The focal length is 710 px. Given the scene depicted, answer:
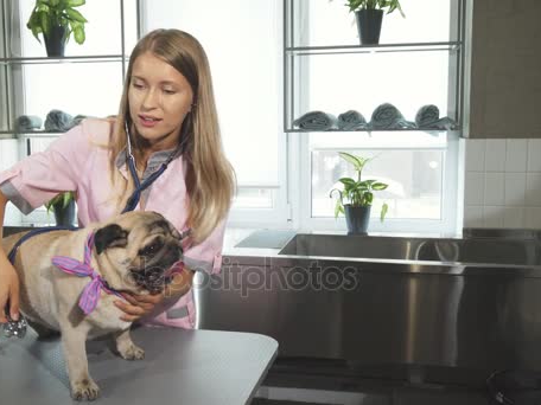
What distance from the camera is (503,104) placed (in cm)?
306

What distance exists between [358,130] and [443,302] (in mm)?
868

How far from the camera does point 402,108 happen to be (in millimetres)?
3313

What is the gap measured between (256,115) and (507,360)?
169 centimetres

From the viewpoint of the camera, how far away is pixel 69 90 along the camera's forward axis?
3622 millimetres

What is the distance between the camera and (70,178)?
1.57 meters

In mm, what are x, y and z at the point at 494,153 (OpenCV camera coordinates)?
(965, -213, 3104)

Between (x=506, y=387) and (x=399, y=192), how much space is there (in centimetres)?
154

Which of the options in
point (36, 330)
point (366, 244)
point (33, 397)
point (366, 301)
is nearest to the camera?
point (33, 397)

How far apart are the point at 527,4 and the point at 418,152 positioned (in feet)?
2.74

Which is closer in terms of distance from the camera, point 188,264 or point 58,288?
point 58,288

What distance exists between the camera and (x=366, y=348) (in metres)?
2.73

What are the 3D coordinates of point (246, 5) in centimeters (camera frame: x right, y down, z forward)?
(-12, -99, 354)

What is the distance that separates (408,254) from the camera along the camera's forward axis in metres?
3.22

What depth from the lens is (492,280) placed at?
2614 mm

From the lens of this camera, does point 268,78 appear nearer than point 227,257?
No

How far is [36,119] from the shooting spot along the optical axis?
3495 millimetres

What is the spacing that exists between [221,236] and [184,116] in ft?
0.94

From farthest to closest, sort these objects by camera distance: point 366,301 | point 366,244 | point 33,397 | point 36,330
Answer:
point 366,244 > point 366,301 > point 36,330 > point 33,397

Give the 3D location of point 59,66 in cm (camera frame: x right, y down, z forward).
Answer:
(-108, -69, 358)

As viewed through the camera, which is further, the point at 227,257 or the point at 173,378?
the point at 227,257

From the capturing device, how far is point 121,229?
47.7 inches

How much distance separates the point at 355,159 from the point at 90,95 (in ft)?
4.54
